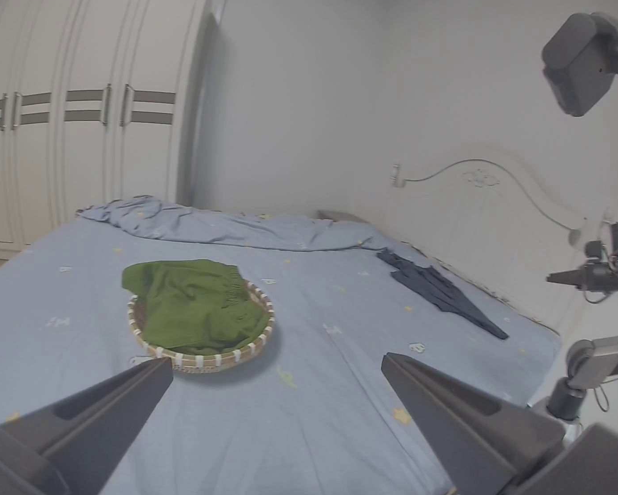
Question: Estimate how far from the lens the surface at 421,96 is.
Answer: 1.45 m.

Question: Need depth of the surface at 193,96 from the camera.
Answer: 1.34 m.

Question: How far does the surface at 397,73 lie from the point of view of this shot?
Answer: 1.65 m.

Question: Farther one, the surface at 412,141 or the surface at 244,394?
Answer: The surface at 412,141.

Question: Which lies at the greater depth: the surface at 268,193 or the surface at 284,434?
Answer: The surface at 268,193.

